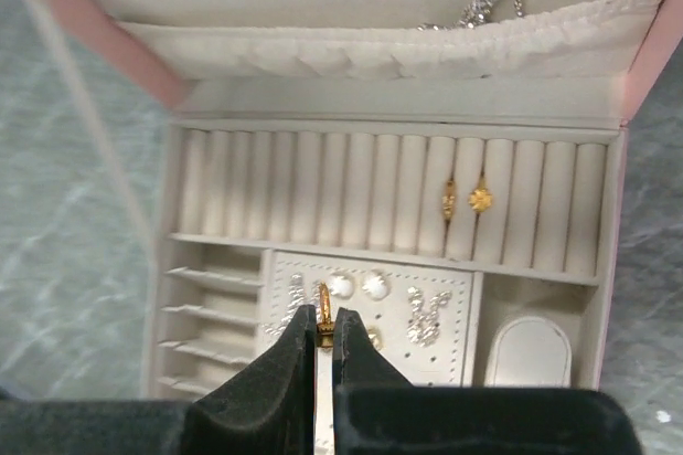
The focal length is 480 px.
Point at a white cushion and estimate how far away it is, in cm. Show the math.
Position in the image: (526, 351)
Edge pixels: (490, 351), (571, 351)
Size in pixels = 571 − 490 = 81 px
Real size ≈ 3.3 cm
Depth = focal length × real size / size in pixels = 480 × 3.3 / 81 = 19.6 cm
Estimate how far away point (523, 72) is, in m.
0.190
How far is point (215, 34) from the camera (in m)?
0.207
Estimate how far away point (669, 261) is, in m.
0.263
